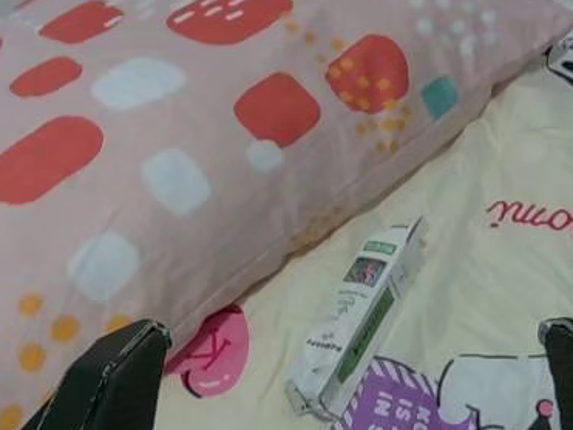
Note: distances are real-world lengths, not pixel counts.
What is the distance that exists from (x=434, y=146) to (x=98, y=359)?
47.3cm

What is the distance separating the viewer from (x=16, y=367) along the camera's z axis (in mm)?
337

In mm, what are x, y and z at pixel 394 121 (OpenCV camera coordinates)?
(84, -70, 492)

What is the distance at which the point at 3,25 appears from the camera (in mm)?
540

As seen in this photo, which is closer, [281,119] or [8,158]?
[8,158]

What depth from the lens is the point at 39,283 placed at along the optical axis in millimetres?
355

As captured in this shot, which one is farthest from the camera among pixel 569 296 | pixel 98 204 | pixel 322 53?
pixel 322 53

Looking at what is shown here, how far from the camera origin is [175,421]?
0.389m

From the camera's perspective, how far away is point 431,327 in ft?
1.407

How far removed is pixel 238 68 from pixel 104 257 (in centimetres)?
16.9

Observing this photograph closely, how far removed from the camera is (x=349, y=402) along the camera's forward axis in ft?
1.281

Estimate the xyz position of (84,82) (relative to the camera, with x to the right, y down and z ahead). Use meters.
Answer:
(-0.136, -0.088, 0.444)

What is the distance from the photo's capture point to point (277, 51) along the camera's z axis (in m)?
0.472

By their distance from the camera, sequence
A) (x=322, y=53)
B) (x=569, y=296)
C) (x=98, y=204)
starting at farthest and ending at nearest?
1. (x=322, y=53)
2. (x=569, y=296)
3. (x=98, y=204)

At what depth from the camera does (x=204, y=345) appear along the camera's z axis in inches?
16.63

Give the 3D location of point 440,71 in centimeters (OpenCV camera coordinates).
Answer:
(12.6, -11.4, 52.2)

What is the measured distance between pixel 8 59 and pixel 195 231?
0.208 meters

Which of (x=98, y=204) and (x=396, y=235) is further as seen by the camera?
(x=396, y=235)

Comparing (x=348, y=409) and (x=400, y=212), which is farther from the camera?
(x=400, y=212)

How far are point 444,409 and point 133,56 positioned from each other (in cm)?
32.1

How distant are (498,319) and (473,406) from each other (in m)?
0.071

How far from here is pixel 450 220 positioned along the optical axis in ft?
1.620

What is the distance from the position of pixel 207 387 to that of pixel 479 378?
0.582 ft
